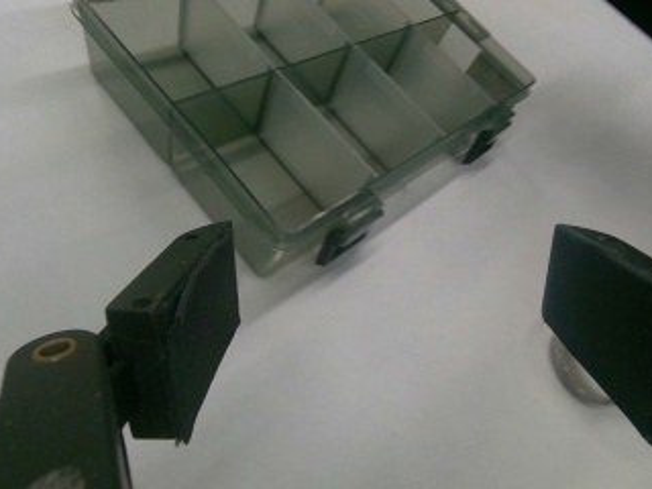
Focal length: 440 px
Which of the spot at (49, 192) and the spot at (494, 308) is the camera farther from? The spot at (494, 308)
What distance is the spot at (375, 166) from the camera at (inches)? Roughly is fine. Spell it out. Nine inches
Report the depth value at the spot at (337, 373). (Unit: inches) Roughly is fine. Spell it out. Seven inches
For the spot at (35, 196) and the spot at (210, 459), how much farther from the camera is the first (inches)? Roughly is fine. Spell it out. One inch
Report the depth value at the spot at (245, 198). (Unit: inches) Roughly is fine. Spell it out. Six inches
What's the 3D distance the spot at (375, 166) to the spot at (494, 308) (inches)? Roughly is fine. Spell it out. Four inches
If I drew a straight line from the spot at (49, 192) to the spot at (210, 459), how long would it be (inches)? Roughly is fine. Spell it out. Five inches
